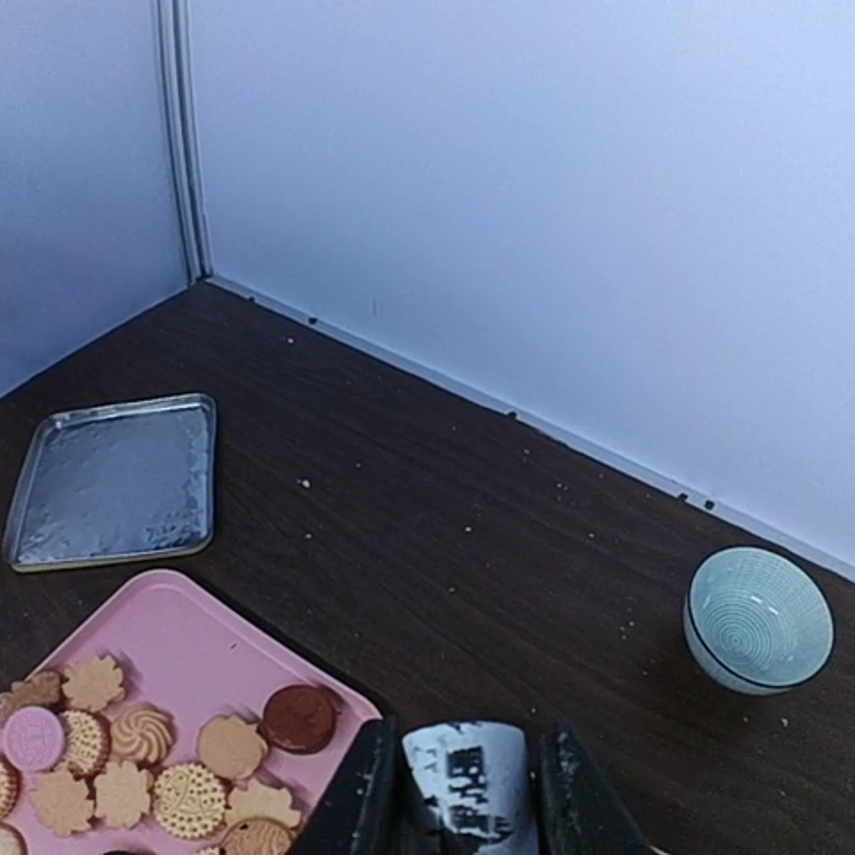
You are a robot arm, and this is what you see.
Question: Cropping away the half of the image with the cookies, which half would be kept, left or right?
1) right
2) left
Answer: 1

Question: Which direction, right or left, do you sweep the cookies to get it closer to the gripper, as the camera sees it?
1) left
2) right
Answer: 2

